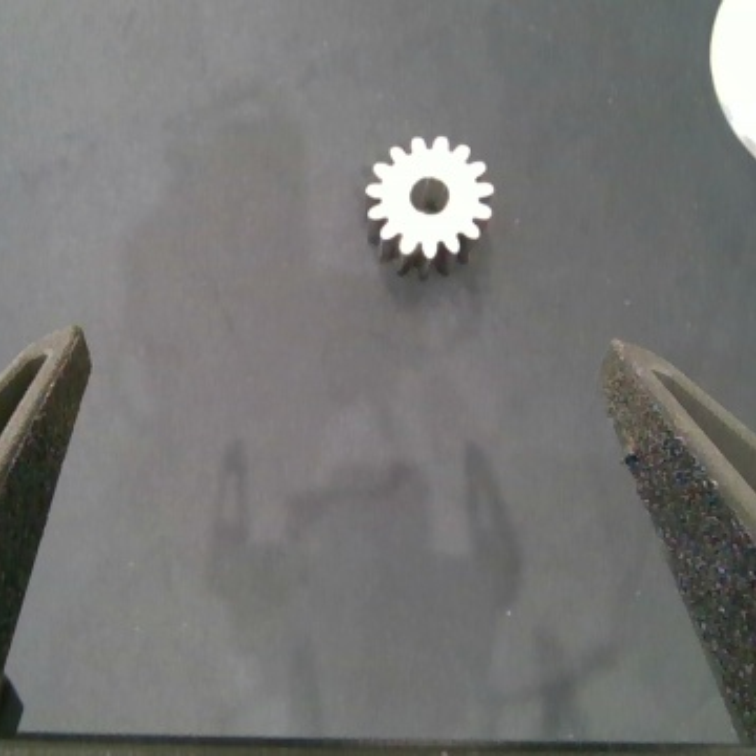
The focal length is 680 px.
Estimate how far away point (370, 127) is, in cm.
31.2
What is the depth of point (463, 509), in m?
0.290
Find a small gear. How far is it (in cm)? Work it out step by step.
Pixel: (429, 192)
Opposite edges: (429, 148), (429, 269)
Size in pixels = 269 - 148 = 121 px
Real size: about 5.0 cm
Depth = focal length * real size / size in pixels = 680 * 5.0 / 121 = 28.1 cm
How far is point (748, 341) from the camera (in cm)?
28.8
